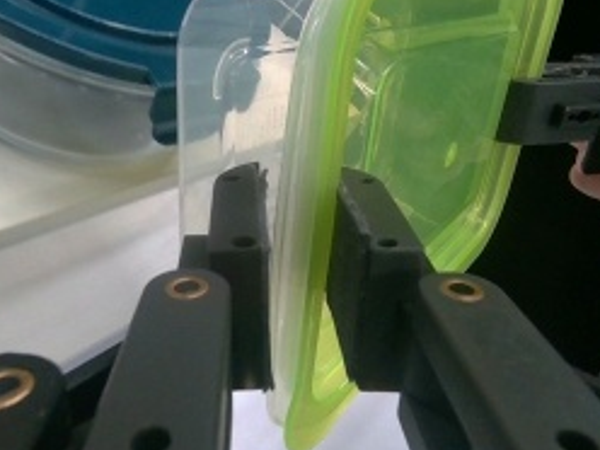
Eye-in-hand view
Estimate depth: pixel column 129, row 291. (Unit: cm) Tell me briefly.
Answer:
Pixel column 129, row 291 is at a depth of 40.6 cm.
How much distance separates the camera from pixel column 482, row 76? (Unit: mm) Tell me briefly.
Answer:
From the viewpoint of this photo, pixel column 482, row 76 is 193 mm away.
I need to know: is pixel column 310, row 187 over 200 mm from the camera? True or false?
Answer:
False
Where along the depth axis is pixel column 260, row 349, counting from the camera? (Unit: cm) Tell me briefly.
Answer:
The range from the camera to pixel column 260, row 349 is 8.4 cm.
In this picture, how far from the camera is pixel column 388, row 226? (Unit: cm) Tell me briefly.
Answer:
Pixel column 388, row 226 appears at a camera distance of 9.0 cm.
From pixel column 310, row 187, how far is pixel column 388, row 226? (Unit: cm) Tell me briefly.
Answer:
Straight-line distance, pixel column 310, row 187 to pixel column 388, row 226: 1.7 cm.
